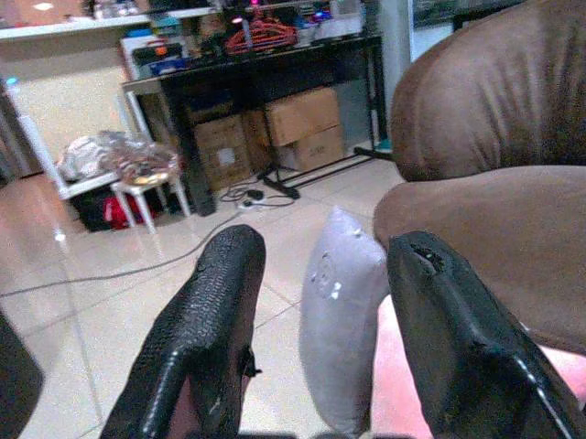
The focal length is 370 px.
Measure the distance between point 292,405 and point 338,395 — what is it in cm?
17.8

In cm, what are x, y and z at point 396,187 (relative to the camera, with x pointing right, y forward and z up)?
(23.3, 85.3, 7.6)

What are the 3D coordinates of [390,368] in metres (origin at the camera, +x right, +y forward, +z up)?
(0.135, 0.526, -0.210)

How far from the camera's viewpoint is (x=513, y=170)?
804mm

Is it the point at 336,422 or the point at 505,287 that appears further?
the point at 336,422

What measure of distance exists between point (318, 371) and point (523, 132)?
67.3 cm

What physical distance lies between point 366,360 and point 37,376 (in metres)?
0.942

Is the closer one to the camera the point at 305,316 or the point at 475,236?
the point at 475,236

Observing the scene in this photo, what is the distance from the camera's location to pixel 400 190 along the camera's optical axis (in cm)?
81.4

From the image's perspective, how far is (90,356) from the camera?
3.602 ft

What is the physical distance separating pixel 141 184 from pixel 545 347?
1.666m

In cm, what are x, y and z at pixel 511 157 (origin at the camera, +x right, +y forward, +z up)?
(48.8, 83.1, 14.3)

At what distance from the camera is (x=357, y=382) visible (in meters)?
0.661

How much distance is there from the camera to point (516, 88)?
2.588 feet

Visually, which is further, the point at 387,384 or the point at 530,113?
the point at 530,113

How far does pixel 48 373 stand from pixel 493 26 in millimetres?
1473

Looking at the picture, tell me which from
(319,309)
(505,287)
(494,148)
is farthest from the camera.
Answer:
(494,148)

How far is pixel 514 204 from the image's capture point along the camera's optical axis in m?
0.598

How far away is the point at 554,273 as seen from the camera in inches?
18.19

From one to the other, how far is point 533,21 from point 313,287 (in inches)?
29.10

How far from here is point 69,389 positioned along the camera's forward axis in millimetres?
996

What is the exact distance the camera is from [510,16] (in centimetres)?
81.3

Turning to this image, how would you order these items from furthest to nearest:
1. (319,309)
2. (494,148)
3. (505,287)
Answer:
(494,148)
(319,309)
(505,287)
